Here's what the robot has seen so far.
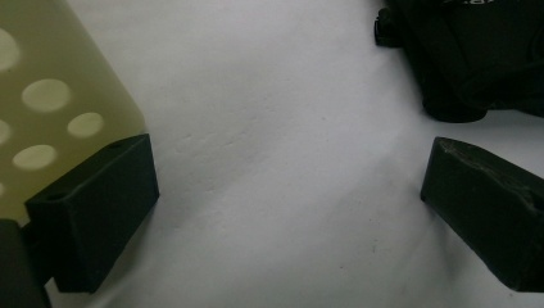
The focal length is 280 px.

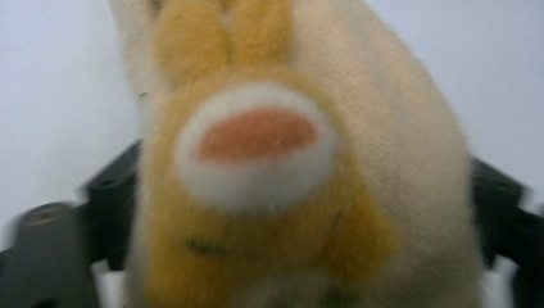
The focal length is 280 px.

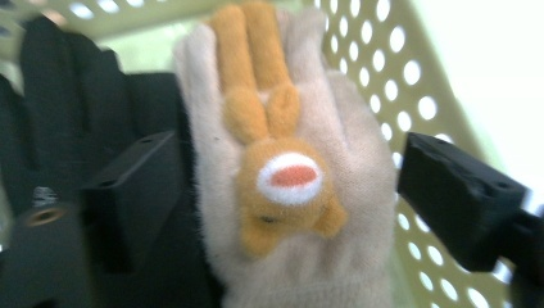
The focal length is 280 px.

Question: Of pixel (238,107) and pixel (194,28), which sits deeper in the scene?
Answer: pixel (194,28)

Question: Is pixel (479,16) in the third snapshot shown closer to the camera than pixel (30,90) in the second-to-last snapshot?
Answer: no

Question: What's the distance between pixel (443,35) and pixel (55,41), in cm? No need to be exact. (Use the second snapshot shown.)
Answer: about 17 centimeters

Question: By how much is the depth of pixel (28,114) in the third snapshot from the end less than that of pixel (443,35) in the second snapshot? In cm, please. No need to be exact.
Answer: 5 centimeters

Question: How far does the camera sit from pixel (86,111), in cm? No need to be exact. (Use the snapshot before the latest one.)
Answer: about 11 centimeters

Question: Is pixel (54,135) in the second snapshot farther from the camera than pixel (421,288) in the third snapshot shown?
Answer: no

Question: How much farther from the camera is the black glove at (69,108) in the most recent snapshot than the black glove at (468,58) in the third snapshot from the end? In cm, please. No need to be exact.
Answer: 5 centimeters

